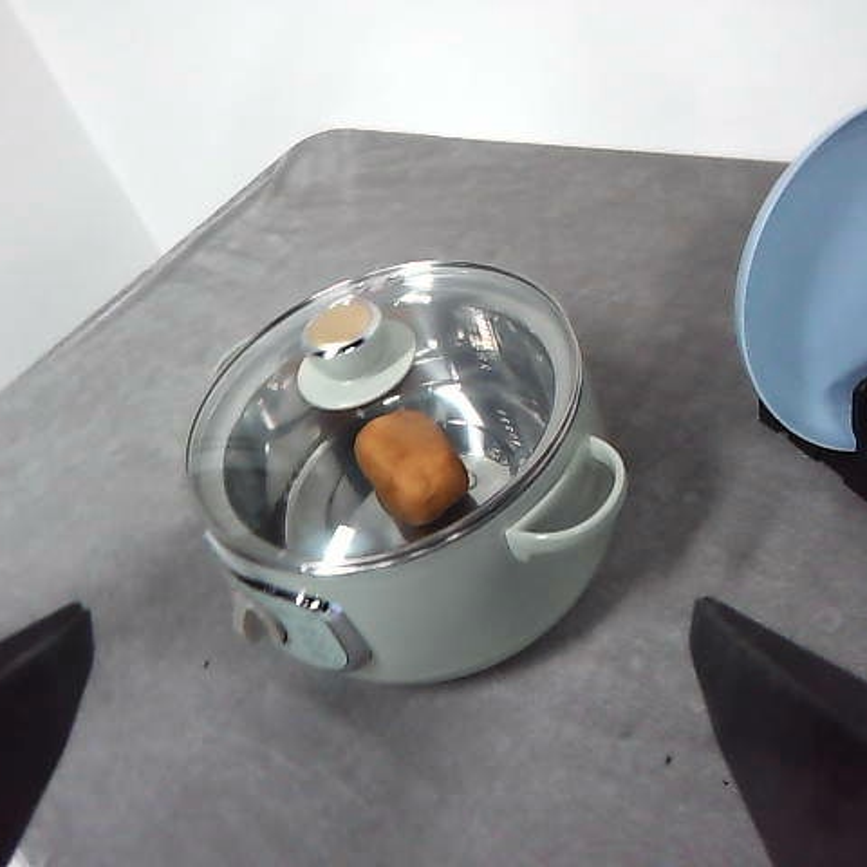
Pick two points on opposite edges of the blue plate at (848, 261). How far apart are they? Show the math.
True size ≈ 18.1 cm
Edge pixels: (844, 121), (844, 448)
Size in pixels = 448 - 121 = 327 px
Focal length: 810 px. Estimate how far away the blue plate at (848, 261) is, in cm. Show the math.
Distance = focal length * true size / size in pixels = 810 * 18.1 / 327 = 44.8 cm
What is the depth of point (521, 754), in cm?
44.4
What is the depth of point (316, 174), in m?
1.011
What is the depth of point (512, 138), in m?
0.916
